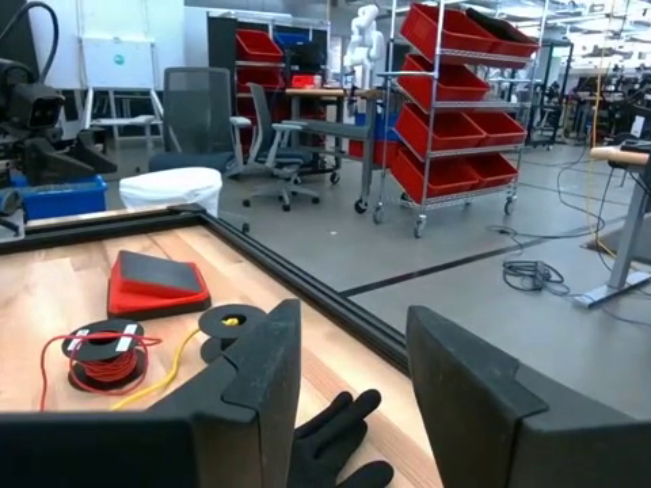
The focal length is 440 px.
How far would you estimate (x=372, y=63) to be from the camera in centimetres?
335.7

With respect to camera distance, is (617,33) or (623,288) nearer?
(623,288)

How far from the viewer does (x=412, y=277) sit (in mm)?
2487

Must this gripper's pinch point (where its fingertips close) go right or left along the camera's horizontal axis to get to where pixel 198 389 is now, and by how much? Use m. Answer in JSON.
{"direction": "left", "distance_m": 0.026}

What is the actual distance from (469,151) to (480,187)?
34.3 cm

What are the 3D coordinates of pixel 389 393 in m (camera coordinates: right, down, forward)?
(0.056, 0.130, 0.381)

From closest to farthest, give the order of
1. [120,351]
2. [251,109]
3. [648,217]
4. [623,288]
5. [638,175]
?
[120,351] < [638,175] < [623,288] < [648,217] < [251,109]

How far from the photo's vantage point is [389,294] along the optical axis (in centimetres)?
226.9

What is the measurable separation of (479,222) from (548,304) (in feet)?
4.544

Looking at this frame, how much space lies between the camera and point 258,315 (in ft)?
1.434

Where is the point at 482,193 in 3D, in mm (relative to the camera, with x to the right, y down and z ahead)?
(1226, -398, 3472)

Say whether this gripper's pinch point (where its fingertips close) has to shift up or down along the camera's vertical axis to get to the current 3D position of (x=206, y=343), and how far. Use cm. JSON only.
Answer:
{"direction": "down", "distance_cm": 8.1}

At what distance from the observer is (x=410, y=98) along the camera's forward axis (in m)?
3.059

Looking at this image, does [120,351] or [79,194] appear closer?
[120,351]

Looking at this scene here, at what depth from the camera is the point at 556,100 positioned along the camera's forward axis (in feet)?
18.180

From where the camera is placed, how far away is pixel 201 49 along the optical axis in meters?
4.662

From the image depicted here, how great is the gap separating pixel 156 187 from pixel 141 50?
329.1 centimetres

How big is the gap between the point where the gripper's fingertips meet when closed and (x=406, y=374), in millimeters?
320

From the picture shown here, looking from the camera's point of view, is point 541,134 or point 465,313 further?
point 541,134

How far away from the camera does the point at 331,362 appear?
1.384ft

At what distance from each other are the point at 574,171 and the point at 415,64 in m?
3.005

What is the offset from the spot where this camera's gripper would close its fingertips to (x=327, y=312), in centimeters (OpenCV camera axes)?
(-0.6, 6.0, 39.9)

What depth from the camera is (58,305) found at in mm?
507

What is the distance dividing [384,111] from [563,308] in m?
1.910

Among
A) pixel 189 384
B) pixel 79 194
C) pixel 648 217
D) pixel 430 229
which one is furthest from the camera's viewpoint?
pixel 430 229

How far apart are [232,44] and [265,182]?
1.470m

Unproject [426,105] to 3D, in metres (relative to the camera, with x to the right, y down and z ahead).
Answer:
(0.672, -0.928, 2.950)
